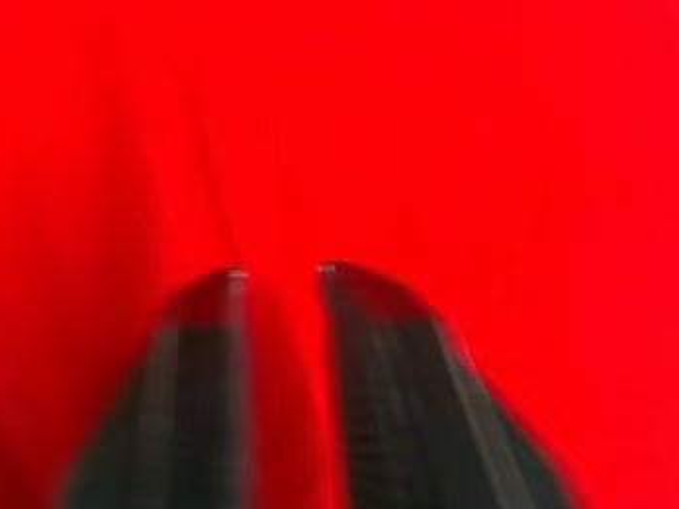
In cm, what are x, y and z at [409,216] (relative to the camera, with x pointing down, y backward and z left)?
(-0.6, -11.9, -1.0)

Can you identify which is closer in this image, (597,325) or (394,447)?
(394,447)

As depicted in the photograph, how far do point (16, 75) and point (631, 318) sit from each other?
10.2 centimetres

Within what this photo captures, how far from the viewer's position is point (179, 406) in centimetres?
6.8

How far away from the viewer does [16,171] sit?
114 millimetres

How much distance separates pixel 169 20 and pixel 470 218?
0.058 meters

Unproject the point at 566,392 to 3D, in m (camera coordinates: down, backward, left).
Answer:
(0.019, -0.114, -0.032)

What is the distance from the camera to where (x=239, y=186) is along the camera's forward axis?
117 millimetres

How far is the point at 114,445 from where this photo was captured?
66mm

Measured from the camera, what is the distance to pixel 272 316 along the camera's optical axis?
11.1 cm

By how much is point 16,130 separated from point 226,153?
0.034 m

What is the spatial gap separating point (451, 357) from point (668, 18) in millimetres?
90

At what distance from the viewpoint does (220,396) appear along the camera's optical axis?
0.068 meters

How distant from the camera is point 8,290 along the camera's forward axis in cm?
10.9

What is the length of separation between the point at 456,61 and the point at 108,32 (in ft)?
0.190

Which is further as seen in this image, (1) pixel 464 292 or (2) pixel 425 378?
(1) pixel 464 292

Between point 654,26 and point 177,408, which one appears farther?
point 654,26

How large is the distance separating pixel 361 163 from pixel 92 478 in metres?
0.070

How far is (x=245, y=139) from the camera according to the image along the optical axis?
119 mm

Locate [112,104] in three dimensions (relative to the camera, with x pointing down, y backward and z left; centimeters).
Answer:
(-2.4, -11.8, 3.6)

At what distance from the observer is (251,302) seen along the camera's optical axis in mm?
112
